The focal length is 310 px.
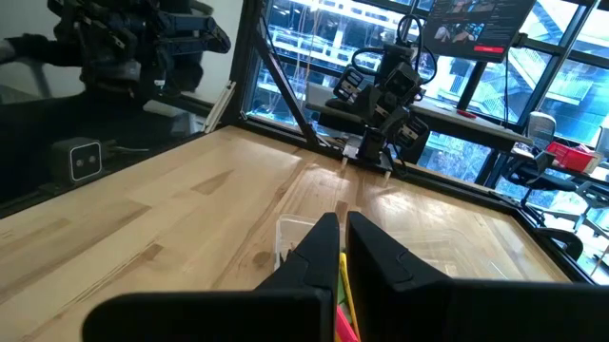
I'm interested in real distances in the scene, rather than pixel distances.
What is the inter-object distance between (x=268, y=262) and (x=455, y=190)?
1.861 feet

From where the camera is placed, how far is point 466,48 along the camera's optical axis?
114.2cm

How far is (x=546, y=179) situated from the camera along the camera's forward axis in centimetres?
272.6

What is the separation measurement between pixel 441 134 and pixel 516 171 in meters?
2.479

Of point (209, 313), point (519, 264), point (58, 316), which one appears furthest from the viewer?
point (519, 264)

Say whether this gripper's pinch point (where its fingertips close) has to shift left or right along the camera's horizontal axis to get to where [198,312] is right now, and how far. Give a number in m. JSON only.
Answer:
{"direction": "left", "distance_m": 0.023}

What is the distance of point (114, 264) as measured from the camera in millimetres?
294

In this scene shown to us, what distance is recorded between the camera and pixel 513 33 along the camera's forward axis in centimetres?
98.6

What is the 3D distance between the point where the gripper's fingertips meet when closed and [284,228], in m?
0.330

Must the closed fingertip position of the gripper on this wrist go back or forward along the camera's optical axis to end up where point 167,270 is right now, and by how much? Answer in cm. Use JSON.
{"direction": "forward", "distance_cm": 19.6}

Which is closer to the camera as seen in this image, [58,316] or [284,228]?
[58,316]

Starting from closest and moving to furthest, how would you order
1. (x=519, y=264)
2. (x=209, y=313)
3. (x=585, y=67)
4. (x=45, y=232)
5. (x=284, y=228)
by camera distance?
(x=209, y=313) < (x=45, y=232) < (x=284, y=228) < (x=519, y=264) < (x=585, y=67)

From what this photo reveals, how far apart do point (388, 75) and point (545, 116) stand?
3.717 m

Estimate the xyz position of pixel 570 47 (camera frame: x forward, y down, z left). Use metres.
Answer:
(3.423, -1.424, -2.913)

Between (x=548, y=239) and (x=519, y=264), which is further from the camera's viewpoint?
(x=548, y=239)

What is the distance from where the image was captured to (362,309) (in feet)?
0.261

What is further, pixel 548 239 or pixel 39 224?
pixel 548 239

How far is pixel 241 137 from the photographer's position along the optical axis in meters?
0.726

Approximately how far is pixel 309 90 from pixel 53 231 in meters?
0.921

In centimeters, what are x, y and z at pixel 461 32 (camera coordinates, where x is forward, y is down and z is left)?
(117.7, -54.4, -58.4)

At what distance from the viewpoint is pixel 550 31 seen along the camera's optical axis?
11.306 ft

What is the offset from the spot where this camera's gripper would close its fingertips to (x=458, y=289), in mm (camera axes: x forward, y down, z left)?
(-73, -5, -7)

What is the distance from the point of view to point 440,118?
1048mm

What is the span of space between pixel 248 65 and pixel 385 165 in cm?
41.3

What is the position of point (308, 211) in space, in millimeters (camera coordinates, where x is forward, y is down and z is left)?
(495, 60, 2)

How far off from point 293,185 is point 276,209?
4.04 inches

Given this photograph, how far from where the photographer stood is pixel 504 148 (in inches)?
43.32
